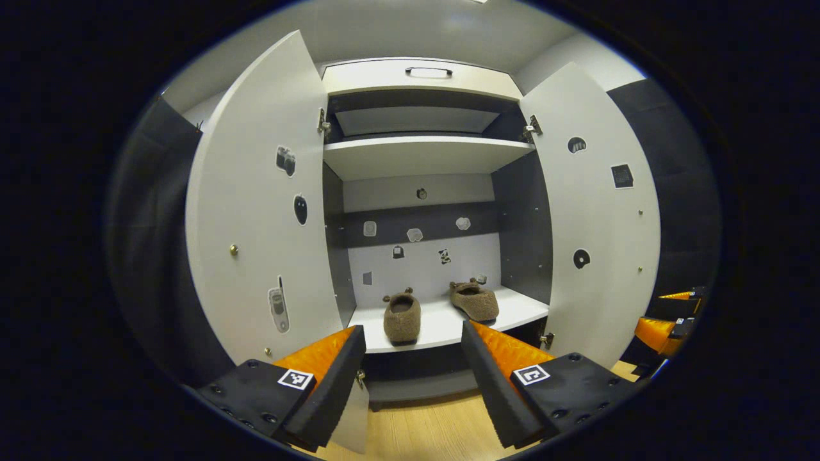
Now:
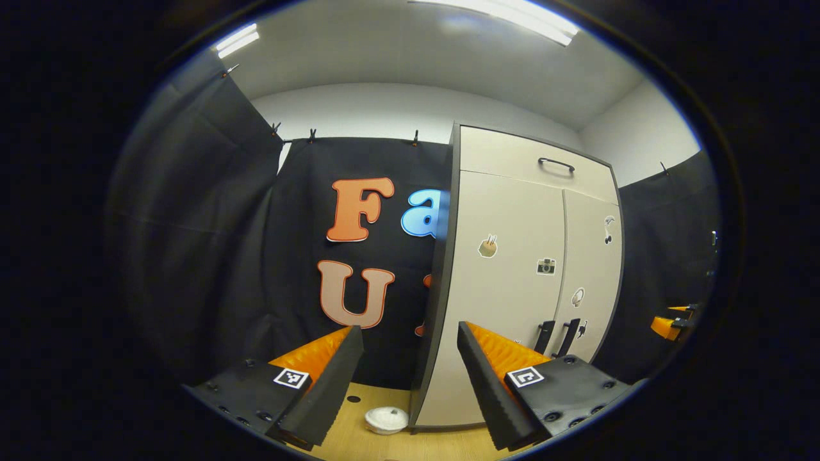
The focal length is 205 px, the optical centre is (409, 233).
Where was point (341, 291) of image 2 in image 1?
hidden
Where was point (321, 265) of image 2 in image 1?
hidden
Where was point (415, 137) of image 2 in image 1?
hidden
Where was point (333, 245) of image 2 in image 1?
hidden
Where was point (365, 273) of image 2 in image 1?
hidden
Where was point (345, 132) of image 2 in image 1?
hidden
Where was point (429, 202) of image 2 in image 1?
hidden
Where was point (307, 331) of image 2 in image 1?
hidden
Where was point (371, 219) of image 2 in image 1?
hidden
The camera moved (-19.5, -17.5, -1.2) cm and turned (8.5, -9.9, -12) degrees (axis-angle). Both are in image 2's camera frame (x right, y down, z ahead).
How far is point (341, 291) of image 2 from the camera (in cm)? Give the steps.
Same point in image 1: hidden, so can't triangulate
Depth ~ 77.5 cm
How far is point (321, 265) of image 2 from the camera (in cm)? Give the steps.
Same point in image 1: hidden, so can't triangulate
Depth ~ 79.3 cm
